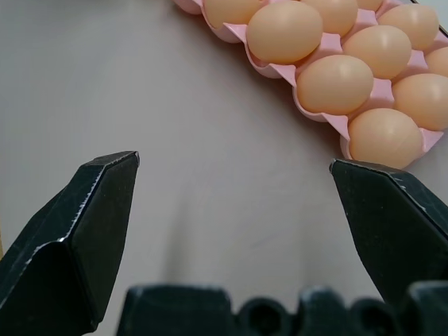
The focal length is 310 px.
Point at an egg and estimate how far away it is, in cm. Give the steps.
Location: (283, 33)
Edges: (246, 32), (322, 32)
Apparent size = 322 − 246 = 76 px
True size ≈ 4.8 cm
Distance from the camera = focal length × true size ÷ apparent size = 310 × 4.8 ÷ 76 = 19.6 cm
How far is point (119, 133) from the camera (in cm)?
20.0
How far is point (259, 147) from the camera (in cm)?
20.7
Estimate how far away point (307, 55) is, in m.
0.204
